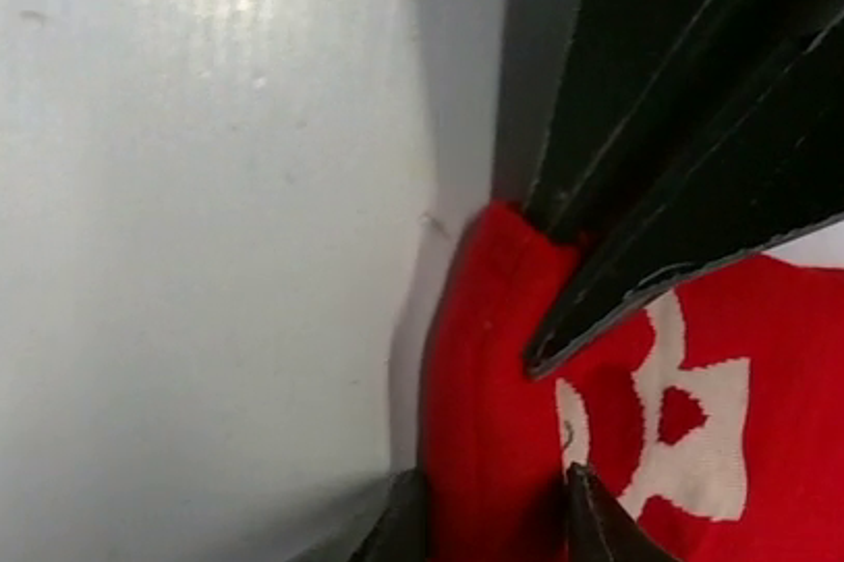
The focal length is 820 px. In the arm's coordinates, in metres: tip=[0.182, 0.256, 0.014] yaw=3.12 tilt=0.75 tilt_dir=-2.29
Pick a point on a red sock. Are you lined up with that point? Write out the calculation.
Red sock: pixel (793, 424)
Going straight down, the gripper lands at: (493, 488)
Offset right in the image ≈ 0.082 m
Offset up in the image ≈ -0.004 m
Image right, in the arm's axes = (cos(yaw), sin(yaw)) = (cos(3.12), sin(3.12)) = (-1.000, 0.022)
Image up, in the arm's axes = (-sin(yaw), cos(yaw)) = (-0.022, -1.000)
Move = offset right × image right + offset up × image up = 0.082 × (-1.000, 0.022) + (-0.004) × (-0.022, -1.000) = (-0.082, 0.006) m
New position = tip + move = (0.182, 0.256) + (-0.082, 0.006) = (0.100, 0.262) m
Distance to move = √((-0.082)² + 0.006²) = 0.082 m
Lined up (within 0.02 m)? 0.082 ≥ 0.02, so no
